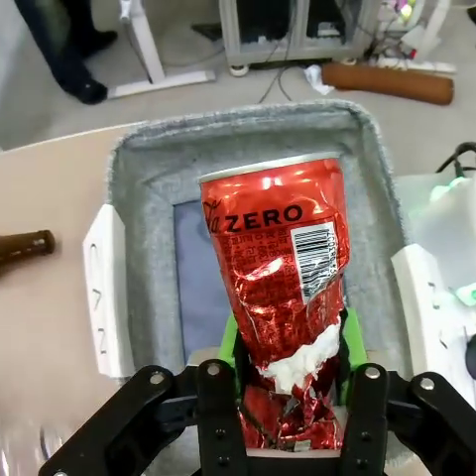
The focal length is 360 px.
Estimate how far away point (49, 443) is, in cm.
28.6
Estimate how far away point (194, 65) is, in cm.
146.1
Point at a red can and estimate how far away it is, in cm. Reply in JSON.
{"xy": [277, 212], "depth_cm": 10.4}
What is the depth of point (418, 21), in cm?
138.2
